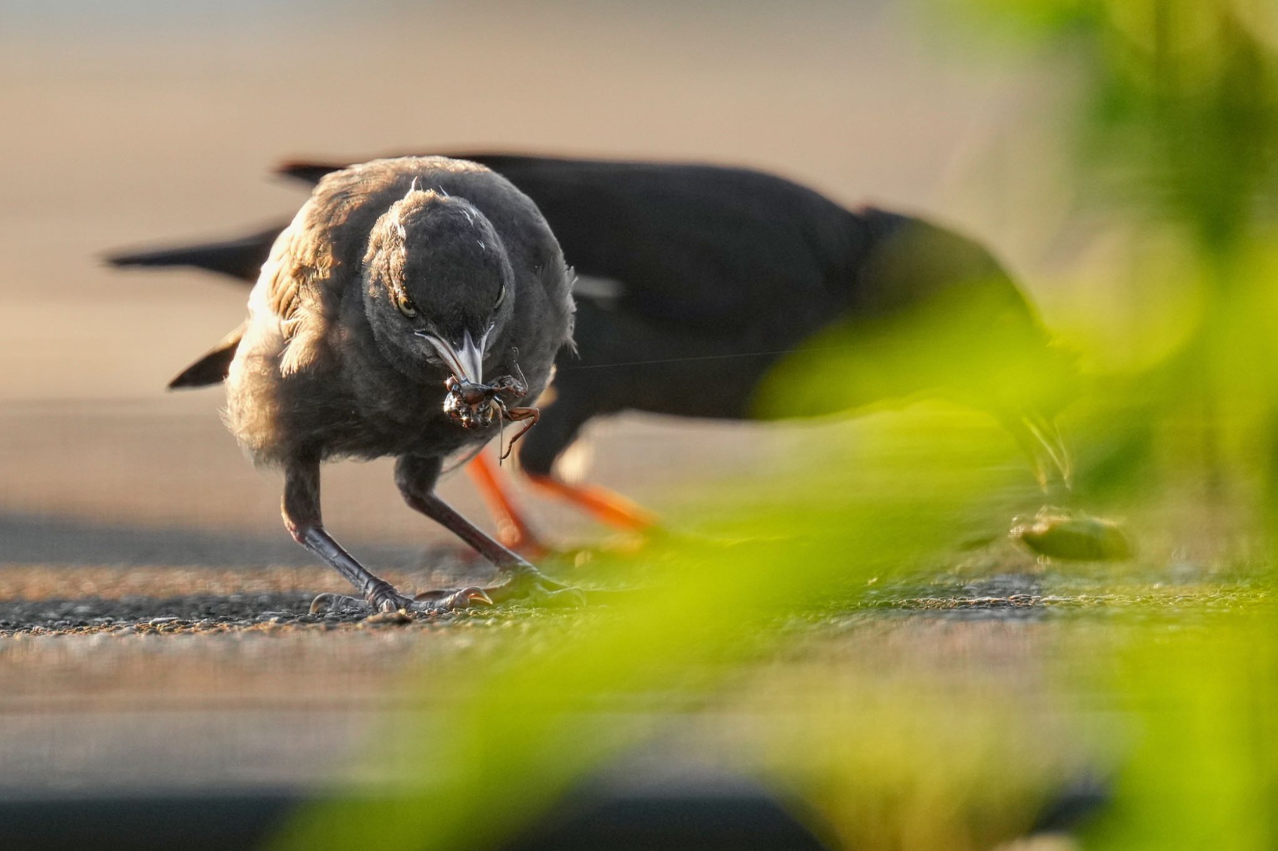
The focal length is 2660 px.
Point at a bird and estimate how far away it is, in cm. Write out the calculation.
Location: (739, 313)
Opposite edges: (110, 259), (1069, 359)
Size in pixels = √((1069 - 110)² + (359 - 259)²) = 964 px
Actual size ≈ 23.0 cm
Depth = focal length · actual size / size in pixels = 2660 · 23.0 / 964 = 63.5 cm
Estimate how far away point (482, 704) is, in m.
0.26
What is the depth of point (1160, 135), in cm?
26.7
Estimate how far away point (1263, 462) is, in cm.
26.8
